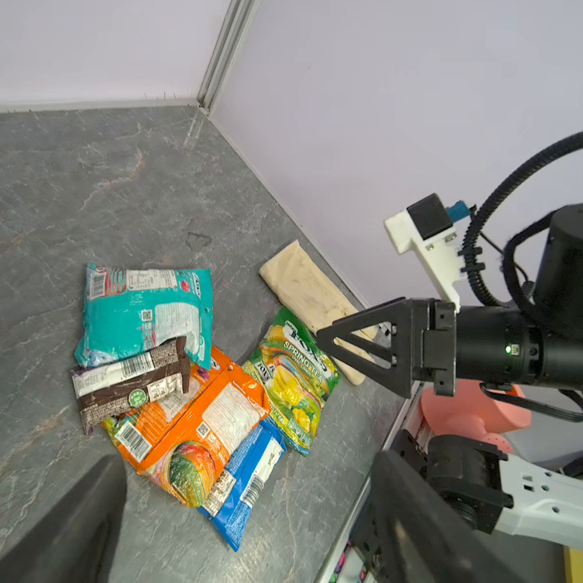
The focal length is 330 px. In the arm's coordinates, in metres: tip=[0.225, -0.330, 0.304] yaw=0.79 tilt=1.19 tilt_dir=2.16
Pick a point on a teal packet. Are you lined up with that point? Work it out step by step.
Teal packet: pixel (145, 306)
Spot straight below the gripper: (97, 541)
Offset right in the picture ≈ -0.007 m (measured in the arm's xy plane; from this camera angle, the point appears right of the landing spot)
Offset up in the picture ≈ 0.204 m
Picture right, in the arm's axes = (cos(yaw), sin(yaw)) = (cos(0.79), sin(0.79)) = (0.704, 0.710)
Picture up, in the arm's axes = (-sin(yaw), cos(yaw)) = (-0.710, 0.704)
Move = offset right * picture right + offset up * picture up = -0.007 * (0.704, 0.710) + 0.204 * (-0.710, 0.704) = (-0.150, 0.139) m
Target = tip + move = (0.225, -0.330) + (-0.150, 0.139) = (0.075, -0.191) m
Distance to move = sqrt((-0.150)^2 + 0.139^2) = 0.205 m
Lined up (within 0.02 m)? 0.205 >= 0.02, so no
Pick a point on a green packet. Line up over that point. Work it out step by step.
Green packet: pixel (297, 373)
Spot straight below the gripper: (97, 541)
Offset right in the picture ≈ 0.207 m
Offset up in the picture ≈ 0.174 m
Picture right, in the arm's axes = (cos(yaw), sin(yaw)) = (cos(0.79), sin(0.79)) = (0.704, 0.710)
Picture up, in the arm's axes = (-sin(yaw), cos(yaw)) = (-0.710, 0.704)
Move = offset right * picture right + offset up * picture up = 0.207 * (0.704, 0.710) + 0.174 * (-0.710, 0.704) = (0.022, 0.269) m
Target = tip + move = (0.225, -0.330) + (0.022, 0.269) = (0.247, -0.061) m
Distance to move = sqrt(0.022^2 + 0.269^2) = 0.270 m
Already lined up (within 0.02 m)? 0.270 >= 0.02, so no
